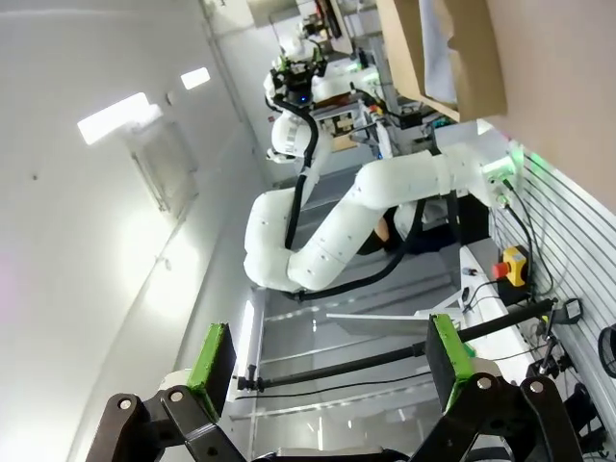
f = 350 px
**what is distance of the light panel at (116,117) to the camera**
231 centimeters

**Check if point (191,107) is closer to camera than the pale wall at (58,290). Answer yes or no.**
no

**Could you work out the distance between the pale wall at (58,290) and the light panel at (116,117)?**
146 centimeters

**I want to know how far point (172,357) is from point (345,305).**
195 centimeters

**Let me know the depth of point (172,357).**
230 centimeters

**Is point (69,153) farther from the camera than point (345,305), or is it the other way around?**
point (345,305)

**How far is point (234,278) from where the picture was taken?**
365 centimeters

